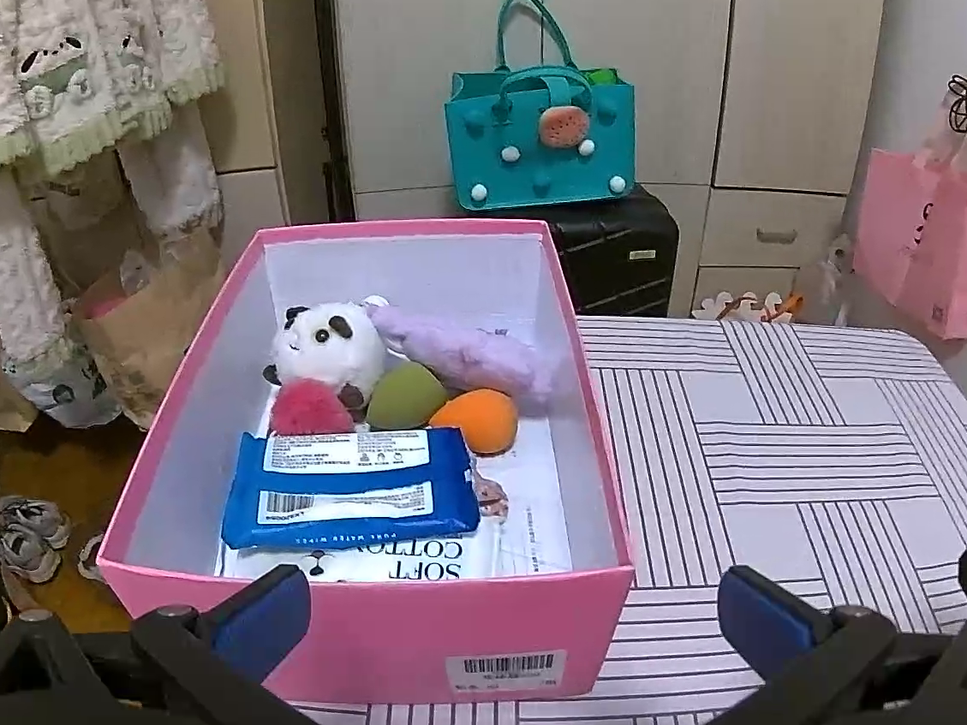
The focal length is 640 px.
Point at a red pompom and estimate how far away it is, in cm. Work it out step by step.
Location: (310, 407)
Opposite edges: (272, 407), (346, 407)
Apparent span = 346 - 272 = 74 px
True span: about 4.5 cm
Distance from the camera = focal length * true span / apparent span = 640 * 4.5 / 74 = 38.9 cm
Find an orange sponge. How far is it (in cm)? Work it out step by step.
Location: (482, 416)
Opposite edges: (451, 399), (515, 440)
Apparent span = sqrt((515 - 451)^2 + (440 - 399)^2) = 76 px
True span: about 4.8 cm
Distance from the camera = focal length * true span / apparent span = 640 * 4.8 / 76 = 40.4 cm
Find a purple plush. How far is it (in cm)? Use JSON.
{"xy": [482, 356], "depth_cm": 38.7}
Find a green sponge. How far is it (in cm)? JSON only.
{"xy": [405, 400], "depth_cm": 41.2}
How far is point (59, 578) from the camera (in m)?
1.058
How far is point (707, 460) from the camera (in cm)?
41.6
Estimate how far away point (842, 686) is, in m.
0.070
